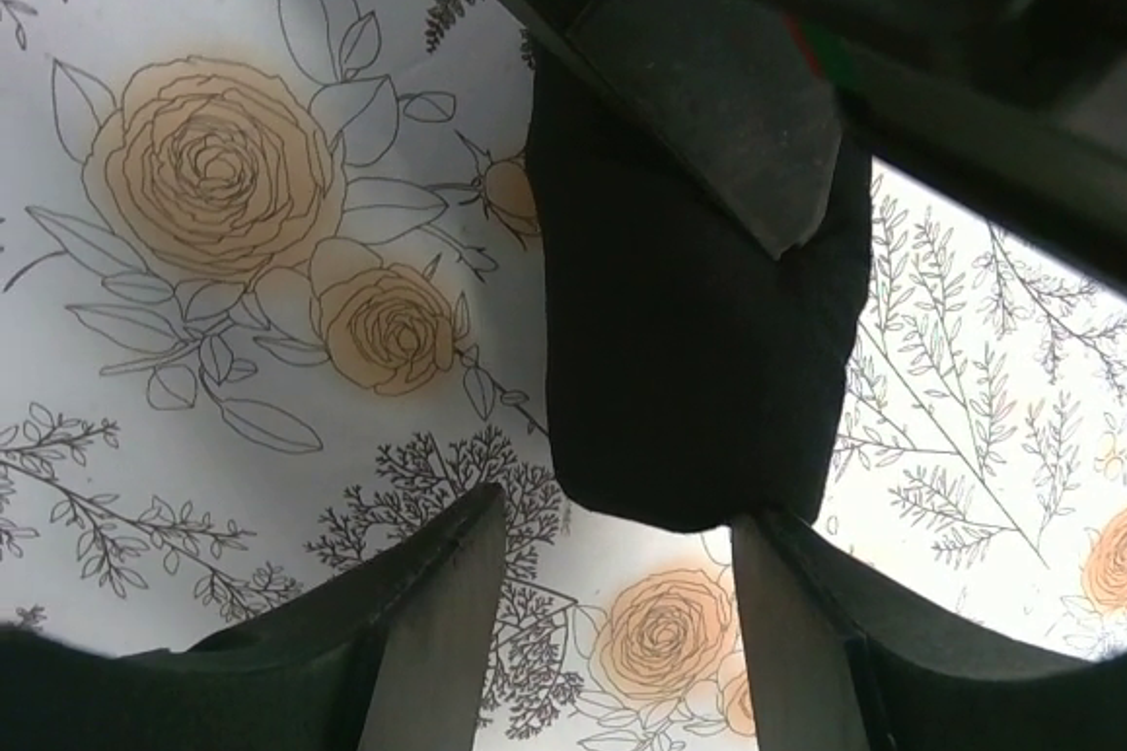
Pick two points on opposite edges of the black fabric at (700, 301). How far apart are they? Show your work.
Actual span ≈ 6.0 cm
Edge pixels: (548, 284), (855, 320)
Span in the image = √((855 − 548)² + (320 − 284)²) = 309 px
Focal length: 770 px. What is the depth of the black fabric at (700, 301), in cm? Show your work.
Distance = focal length × actual span / span in the image = 770 × 6.0 / 309 = 15.0 cm
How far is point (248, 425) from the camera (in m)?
0.151
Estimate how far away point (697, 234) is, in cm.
13.4
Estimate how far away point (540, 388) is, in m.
0.171
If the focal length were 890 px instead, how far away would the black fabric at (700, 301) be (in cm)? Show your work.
Distance = focal length × actual span / span in the image = 890 × 6.0 / 309 = 17.3 cm
